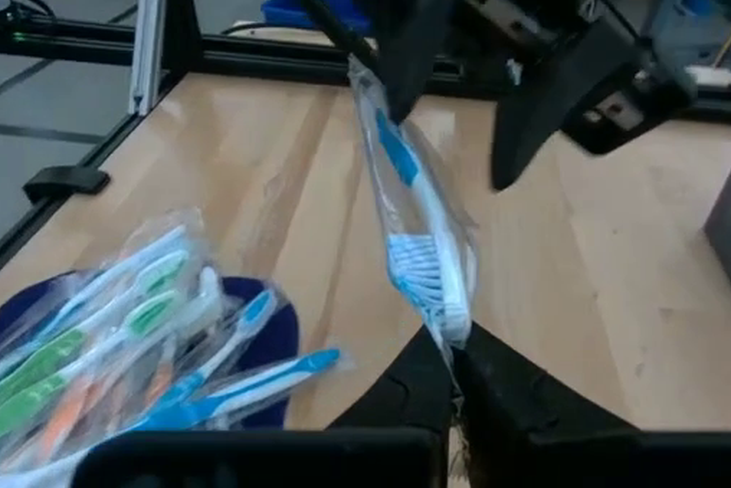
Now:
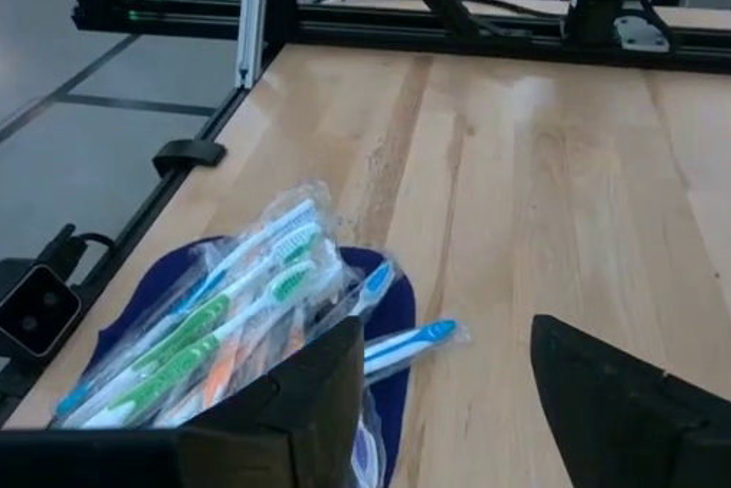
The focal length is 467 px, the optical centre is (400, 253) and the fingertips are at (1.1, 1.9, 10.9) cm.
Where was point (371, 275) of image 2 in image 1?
[249, 305]
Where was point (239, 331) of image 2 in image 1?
[92, 369]
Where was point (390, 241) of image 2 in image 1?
[278, 269]
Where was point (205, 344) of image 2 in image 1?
[46, 386]
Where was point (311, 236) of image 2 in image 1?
[179, 264]
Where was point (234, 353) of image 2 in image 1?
[85, 393]
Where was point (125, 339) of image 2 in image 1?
out of view
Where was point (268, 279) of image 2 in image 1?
[129, 311]
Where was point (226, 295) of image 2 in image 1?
[80, 330]
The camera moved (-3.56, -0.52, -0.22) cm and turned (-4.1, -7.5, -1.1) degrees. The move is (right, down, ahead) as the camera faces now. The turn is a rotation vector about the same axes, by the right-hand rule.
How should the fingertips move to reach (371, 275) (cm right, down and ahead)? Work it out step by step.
Match in image 1: (249, 305)
Lens distortion: small
Corrected for the turn = (249, 305) rotated by (4.1, 7.5, 1.1) degrees = (314, 268)
Shift in x = 314 - 371 = -57 px
Pixels from centre = 314 - 400 = -86 px
Depth = (focal length * move right - pixels from centre * move ahead) / shift = (467 * (-3.56) - (-86) * (-0.22)) / (-57) = (-1662.52 - 18.92) / (-57) = -1681.44 / (-57) = 29.5 cm
Right of the camera = (x - centre x) * depth / focal length = (371 - 400) * 29.5 / 467 = -1.8 cm
Down from the camera = (y - centre y) * depth / focal length = (275 - 253) * 29.5 / 467 = 1.4 cm
Offset = (right, down, depth) - fingertips = (-1.8, 1.4, 29.5) - (1.1, 1.9, 10.9) = (-2.9, -0.5, 18.6) cm
Between the fingers? no
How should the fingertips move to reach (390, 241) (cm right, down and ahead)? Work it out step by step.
Match in image 1: (278, 269)
Lens distortion: small
Corrected for the turn = (278, 269) rotated by (4.1, 7.5, 1.1) degrees = (342, 234)
Shift in x = 342 - 390 = -48 px
Pixels from centre = 342 - 400 = -58 px
Depth = (focal length * move right - pixels from centre * move ahead) / shift = (467 * (-3.56) - (-58) * (-0.22)) / (-48) = (-1662.52 - 12.76) / (-48) = -1675.28 / (-48) = 34.9 cm
Right of the camera = (x - centre x) * depth / focal length = (390 - 400) * 34.9 / 467 = -0.7 cm
Down from the camera = (y - centre y) * depth / focal length = (241 - 253) * 34.9 / 467 = -0.9 cm
Offset = (right, down, depth) - fingertips = (-0.7, -0.9, 34.9) - (1.1, 1.9, 10.9) = (-1.8, -2.8, 24.0) cm
Between the fingers? no
